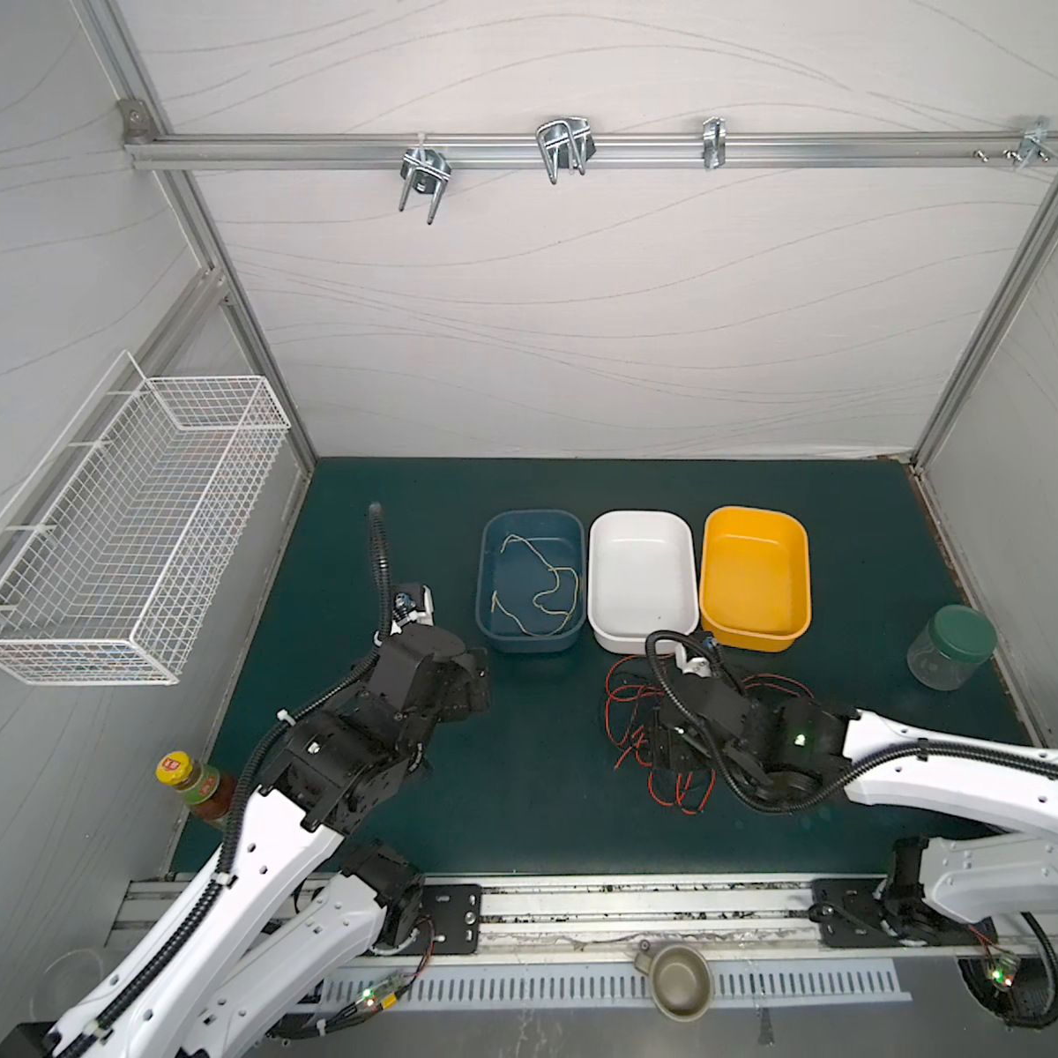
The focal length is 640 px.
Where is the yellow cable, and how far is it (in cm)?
(555, 569), 106.6 cm
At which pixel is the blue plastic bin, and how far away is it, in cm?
(530, 575), 106.6 cm
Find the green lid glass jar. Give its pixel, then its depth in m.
(940, 657), 0.882 m
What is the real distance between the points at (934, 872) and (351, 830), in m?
0.551
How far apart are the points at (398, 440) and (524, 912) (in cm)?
82.8
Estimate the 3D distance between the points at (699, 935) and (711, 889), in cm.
5.5
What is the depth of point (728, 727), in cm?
57.8
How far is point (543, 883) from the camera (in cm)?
77.8
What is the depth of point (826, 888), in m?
0.767
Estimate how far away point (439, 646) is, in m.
0.560
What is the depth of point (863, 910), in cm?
75.4
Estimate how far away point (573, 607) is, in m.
1.010
